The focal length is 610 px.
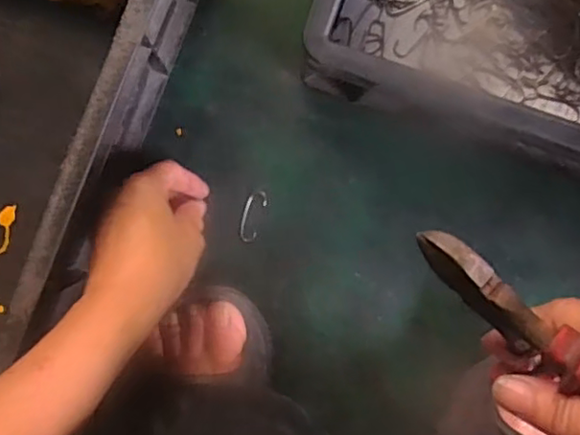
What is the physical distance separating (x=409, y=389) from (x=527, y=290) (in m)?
0.11

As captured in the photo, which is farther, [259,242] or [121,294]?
[259,242]

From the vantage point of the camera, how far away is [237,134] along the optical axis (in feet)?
1.42

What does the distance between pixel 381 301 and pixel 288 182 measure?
0.348 feet

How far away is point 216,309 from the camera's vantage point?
1.305 feet

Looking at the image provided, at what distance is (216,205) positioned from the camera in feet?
1.40

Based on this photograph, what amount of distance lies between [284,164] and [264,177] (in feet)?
0.06

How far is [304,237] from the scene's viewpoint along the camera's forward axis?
16.99 inches

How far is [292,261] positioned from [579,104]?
0.22 metres

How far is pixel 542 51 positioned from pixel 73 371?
1.176 ft

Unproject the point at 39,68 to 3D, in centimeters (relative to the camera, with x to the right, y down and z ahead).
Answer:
(-17.5, -10.4, 42.0)

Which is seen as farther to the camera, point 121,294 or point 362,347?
point 362,347

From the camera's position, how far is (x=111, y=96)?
0.998 feet

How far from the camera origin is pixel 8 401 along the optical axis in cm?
25.3

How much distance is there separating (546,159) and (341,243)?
0.15 meters

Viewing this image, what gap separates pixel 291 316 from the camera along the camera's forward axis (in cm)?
43.2

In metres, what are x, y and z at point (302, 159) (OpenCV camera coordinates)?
(0.009, -0.040, 0.429)

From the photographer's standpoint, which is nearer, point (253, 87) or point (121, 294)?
point (121, 294)

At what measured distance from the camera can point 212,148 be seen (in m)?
0.43

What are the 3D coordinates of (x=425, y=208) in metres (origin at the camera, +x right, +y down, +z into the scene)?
(0.093, -0.006, 0.431)

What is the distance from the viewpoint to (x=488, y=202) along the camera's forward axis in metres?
0.44
